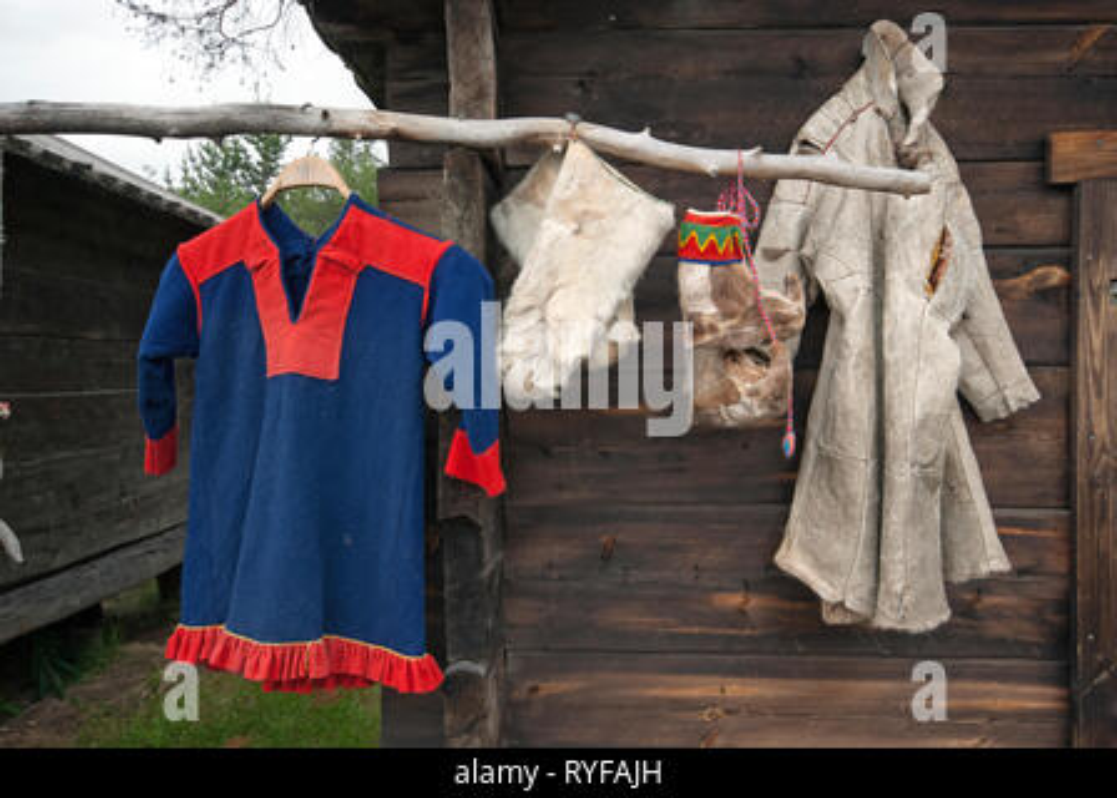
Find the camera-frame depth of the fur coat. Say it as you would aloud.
one hundred fifty-one centimetres
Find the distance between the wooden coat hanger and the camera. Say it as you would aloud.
one hundred forty-two centimetres
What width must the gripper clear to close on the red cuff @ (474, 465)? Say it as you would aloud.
twelve centimetres
